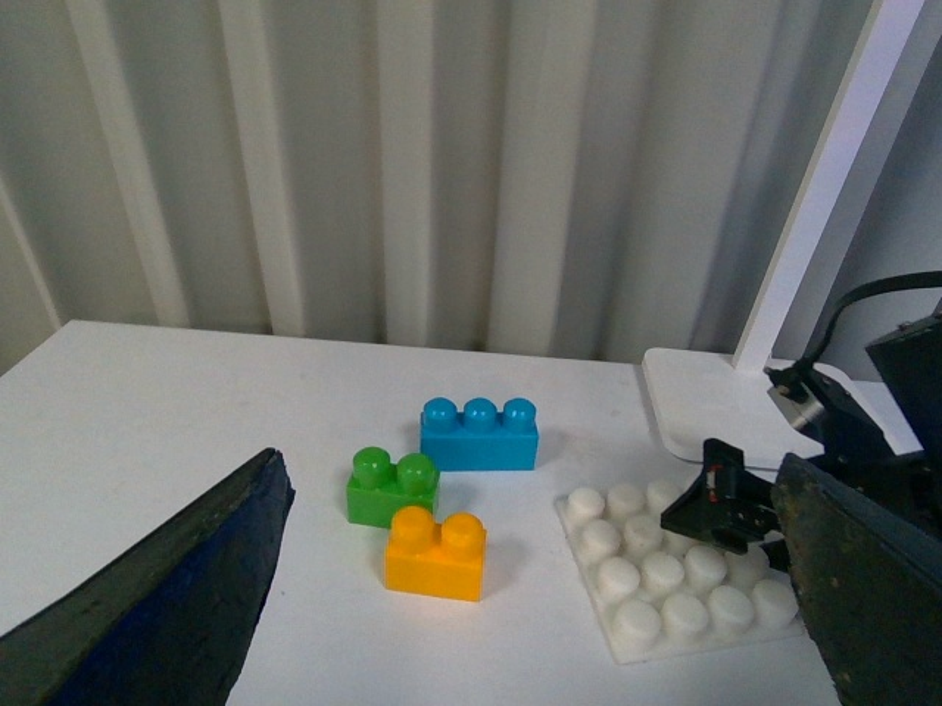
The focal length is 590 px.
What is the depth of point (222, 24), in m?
0.53
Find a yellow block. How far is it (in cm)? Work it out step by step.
Location: (433, 559)
Edge pixels: (388, 545), (483, 559)
Size in pixels = √((483 − 388)² + (559 − 545)²) = 96 px
Real size ≈ 6.1 cm
Depth = focal length × real size ÷ size in pixels = 590 × 6.1 ÷ 96 = 37.5 cm
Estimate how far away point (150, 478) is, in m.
0.47
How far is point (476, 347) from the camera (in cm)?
73.7
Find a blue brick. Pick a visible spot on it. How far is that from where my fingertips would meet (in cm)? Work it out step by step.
Where the fingertips would meet: pixel (528, 468), depth ≈ 10.2 cm
Blue brick: pixel (479, 437), depth ≈ 47.4 cm
Forward = object depth − fingertip depth = 47.4 − 10.2 = 37.2 cm
Right of the fingertips ≈ -0.2 cm
Down from the fingertips ≈ 4.3 cm
Distance = √(forward² + right² + down²) = √(37.2² + (-0.2)² + 4.3²) = 37.4 cm
